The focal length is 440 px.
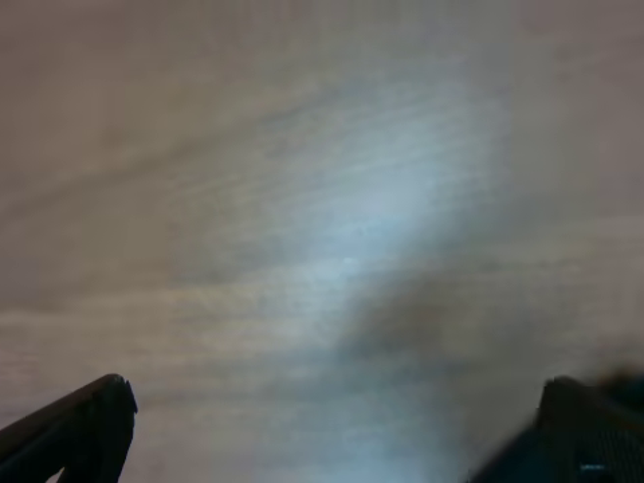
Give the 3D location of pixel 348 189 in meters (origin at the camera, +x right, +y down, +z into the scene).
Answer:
(0.018, -0.035, 0.294)

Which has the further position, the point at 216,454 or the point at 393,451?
the point at 216,454

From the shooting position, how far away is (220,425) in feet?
1.002

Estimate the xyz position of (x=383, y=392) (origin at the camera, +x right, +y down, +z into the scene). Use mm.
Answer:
(41, 100, 287)

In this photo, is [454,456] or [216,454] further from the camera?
[216,454]

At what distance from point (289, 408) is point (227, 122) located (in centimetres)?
20.3

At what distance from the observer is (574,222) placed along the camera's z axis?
26.8 cm

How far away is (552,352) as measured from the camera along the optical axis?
269mm

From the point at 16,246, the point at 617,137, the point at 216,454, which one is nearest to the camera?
the point at 617,137

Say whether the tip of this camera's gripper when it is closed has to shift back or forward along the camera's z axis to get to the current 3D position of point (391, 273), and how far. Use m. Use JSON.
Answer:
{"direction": "forward", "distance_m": 0.193}

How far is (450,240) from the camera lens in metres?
0.281

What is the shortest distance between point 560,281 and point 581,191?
58 mm

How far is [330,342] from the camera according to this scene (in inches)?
11.56

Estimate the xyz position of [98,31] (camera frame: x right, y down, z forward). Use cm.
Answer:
(-16.7, -15.8, 32.9)

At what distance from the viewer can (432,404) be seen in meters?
0.281

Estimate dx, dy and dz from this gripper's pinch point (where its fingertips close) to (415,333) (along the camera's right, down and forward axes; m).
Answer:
(0.059, 0.026, 0.189)

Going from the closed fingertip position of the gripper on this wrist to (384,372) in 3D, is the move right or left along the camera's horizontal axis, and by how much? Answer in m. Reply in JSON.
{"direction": "right", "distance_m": 0.039}

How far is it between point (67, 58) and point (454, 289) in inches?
13.00

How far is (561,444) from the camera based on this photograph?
8.5 cm

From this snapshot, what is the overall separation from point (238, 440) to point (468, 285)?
0.623ft

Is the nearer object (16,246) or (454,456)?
(454,456)

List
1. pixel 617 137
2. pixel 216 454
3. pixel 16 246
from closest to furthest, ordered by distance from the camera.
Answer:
pixel 617 137 → pixel 216 454 → pixel 16 246

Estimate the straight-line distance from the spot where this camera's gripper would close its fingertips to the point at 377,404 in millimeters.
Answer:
209

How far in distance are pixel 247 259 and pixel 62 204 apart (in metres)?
0.151

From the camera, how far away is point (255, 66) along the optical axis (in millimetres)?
307

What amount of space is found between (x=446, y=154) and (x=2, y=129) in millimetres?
335

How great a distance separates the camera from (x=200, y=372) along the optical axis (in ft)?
1.012
